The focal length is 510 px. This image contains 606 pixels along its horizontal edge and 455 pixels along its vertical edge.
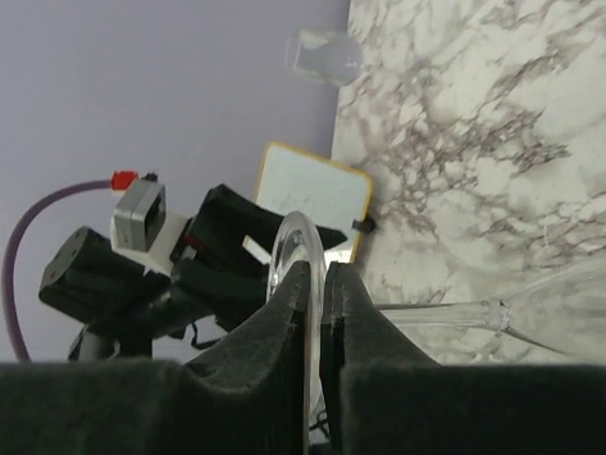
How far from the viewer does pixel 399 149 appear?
27.54 inches

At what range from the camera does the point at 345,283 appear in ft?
0.391

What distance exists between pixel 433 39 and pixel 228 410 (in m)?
0.674

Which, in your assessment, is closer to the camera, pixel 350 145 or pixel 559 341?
pixel 559 341

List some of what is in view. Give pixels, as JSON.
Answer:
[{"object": "wine glass", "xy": [601, 306]}]

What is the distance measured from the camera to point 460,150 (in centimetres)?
56.4

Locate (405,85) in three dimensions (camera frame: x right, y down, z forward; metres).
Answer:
(0.145, -0.202, 0.697)

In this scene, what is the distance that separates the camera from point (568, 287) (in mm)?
403

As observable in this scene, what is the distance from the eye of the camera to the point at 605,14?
39.2cm

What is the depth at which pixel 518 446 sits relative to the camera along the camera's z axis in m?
0.030

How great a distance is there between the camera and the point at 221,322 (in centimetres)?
40.3

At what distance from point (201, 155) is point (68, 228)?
0.243m

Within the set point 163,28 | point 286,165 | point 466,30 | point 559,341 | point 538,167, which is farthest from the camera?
point 163,28

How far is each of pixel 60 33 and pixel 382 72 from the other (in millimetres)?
514

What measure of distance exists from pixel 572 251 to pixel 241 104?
2.155 feet

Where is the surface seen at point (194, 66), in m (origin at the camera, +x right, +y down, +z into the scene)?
(-0.189, -0.282, 0.885)

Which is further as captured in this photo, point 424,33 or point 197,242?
point 424,33

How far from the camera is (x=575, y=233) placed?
405 mm
